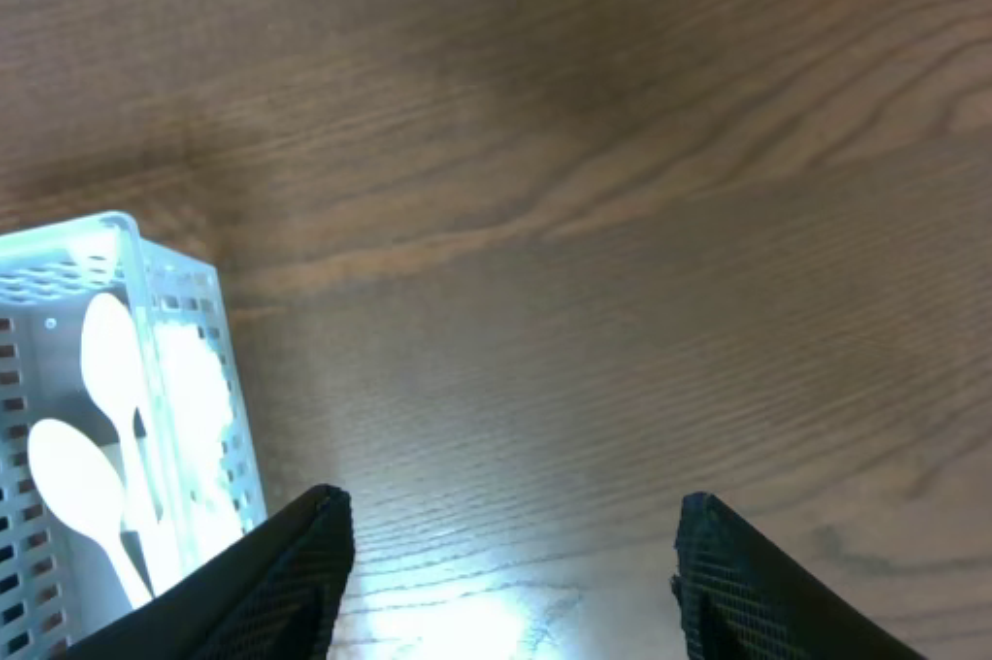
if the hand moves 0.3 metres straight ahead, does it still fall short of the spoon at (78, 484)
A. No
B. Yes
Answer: A. No
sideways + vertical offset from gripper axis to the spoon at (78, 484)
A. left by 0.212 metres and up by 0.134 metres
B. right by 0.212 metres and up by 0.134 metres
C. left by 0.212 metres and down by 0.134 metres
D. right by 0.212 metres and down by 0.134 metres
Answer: C. left by 0.212 metres and down by 0.134 metres
